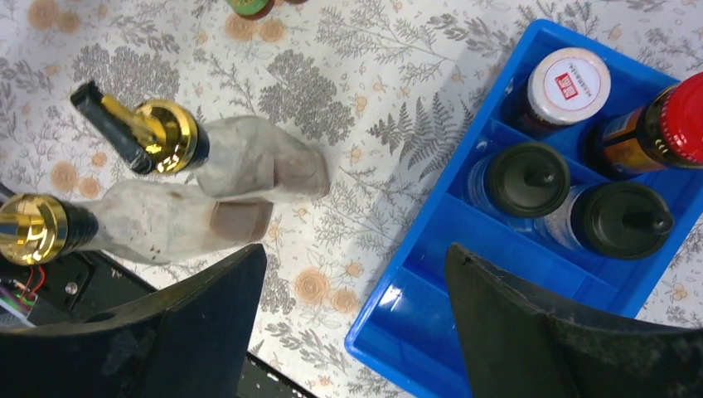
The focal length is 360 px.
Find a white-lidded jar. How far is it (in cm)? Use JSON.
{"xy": [567, 87], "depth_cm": 29.0}
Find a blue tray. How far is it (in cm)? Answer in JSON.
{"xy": [401, 337], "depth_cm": 40.1}
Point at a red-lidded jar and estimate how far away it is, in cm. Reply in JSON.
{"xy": [645, 141], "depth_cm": 27.4}
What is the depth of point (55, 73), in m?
0.467
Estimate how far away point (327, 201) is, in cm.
41.8
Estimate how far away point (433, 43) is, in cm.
40.5
